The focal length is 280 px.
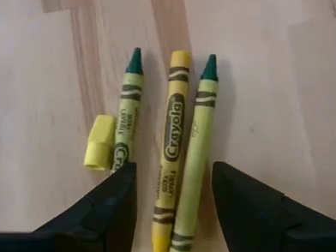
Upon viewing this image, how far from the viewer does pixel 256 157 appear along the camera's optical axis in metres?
0.122

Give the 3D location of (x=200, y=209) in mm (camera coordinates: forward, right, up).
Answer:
(121, 14, -36)

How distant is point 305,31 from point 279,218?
9.6 centimetres

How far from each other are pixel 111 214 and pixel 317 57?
0.112 metres

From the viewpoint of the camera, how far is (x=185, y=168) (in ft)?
0.388

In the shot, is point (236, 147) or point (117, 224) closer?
point (117, 224)

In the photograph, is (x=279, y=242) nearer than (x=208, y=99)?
Yes

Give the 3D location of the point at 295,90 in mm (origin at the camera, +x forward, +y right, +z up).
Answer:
(125, 56, 16)

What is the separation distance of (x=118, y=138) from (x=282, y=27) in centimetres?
8.9

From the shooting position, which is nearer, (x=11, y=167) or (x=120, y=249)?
(x=120, y=249)

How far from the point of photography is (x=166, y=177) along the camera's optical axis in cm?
11.6

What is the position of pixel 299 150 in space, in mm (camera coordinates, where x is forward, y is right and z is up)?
(122, 56, -10)

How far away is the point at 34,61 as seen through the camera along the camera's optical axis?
13.2 cm

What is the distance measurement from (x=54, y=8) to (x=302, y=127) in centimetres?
12.9

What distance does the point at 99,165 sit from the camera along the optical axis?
118 mm

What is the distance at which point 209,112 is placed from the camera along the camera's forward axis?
0.392ft

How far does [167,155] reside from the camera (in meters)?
0.117

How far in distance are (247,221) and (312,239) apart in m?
0.025

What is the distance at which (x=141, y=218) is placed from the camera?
0.120 meters

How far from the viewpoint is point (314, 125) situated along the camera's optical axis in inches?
4.82

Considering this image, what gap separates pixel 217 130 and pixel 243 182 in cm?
4.0
